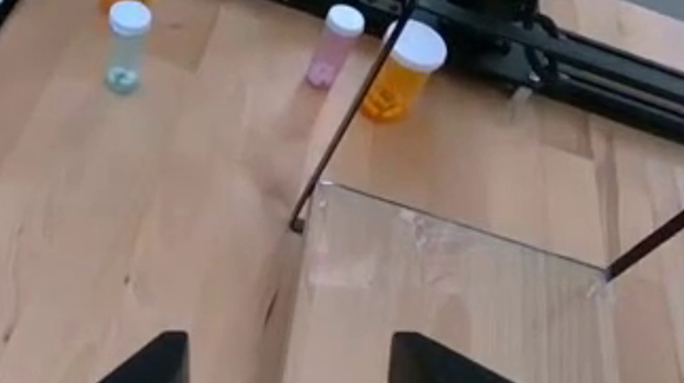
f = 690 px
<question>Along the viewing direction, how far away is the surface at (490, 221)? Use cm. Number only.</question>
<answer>52.8</answer>
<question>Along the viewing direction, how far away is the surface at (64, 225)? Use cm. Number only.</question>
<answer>39.6</answer>
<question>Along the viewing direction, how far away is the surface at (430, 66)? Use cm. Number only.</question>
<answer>50.4</answer>
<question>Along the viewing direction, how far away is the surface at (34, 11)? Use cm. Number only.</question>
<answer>49.7</answer>
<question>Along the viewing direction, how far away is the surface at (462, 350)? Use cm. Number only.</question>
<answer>39.3</answer>
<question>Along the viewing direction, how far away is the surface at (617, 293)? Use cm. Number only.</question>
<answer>53.1</answer>
